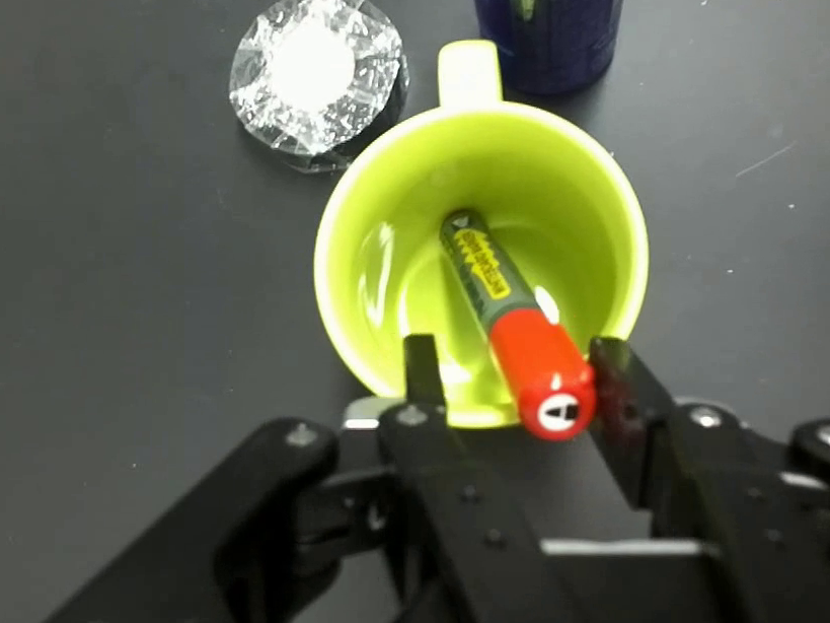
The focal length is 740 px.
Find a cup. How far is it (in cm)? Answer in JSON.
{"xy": [488, 154], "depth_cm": 22.5}
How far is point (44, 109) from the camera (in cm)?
35.1
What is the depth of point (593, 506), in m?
0.268
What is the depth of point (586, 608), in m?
0.085
